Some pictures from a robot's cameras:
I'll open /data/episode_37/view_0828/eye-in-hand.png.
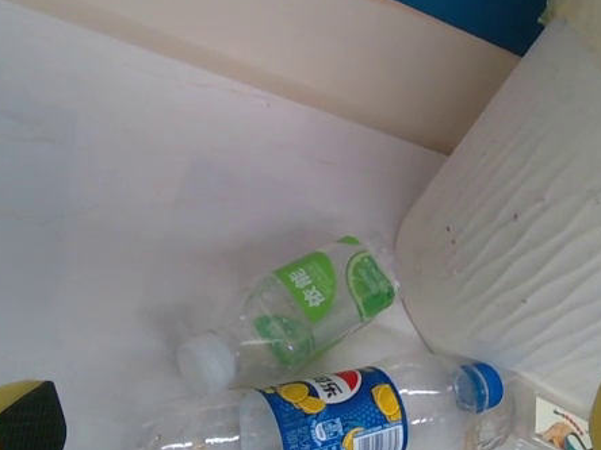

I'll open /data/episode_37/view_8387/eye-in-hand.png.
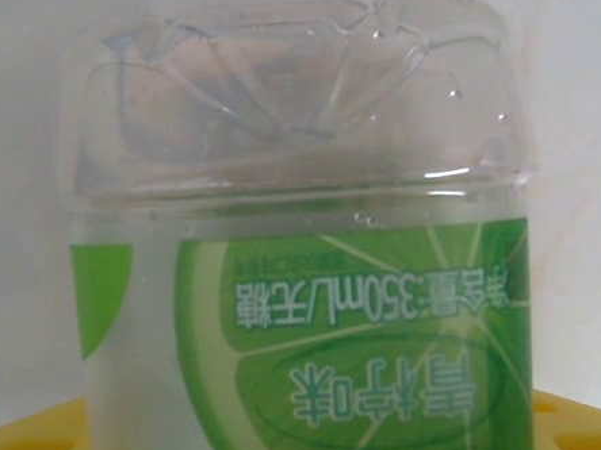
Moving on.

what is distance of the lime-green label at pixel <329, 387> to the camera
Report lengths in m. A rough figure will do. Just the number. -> 0.06
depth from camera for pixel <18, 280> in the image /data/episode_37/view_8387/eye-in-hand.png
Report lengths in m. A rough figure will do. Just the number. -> 0.11
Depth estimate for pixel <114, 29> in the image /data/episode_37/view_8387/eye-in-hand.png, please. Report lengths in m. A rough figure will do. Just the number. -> 0.11
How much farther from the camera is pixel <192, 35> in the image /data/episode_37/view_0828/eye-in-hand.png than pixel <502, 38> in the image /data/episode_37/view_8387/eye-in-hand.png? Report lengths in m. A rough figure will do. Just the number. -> 0.38
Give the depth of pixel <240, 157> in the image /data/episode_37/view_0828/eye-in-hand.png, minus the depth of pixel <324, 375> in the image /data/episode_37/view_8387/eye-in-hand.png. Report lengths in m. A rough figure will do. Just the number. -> 0.39
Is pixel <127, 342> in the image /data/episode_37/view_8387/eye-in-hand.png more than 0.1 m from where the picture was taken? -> No.
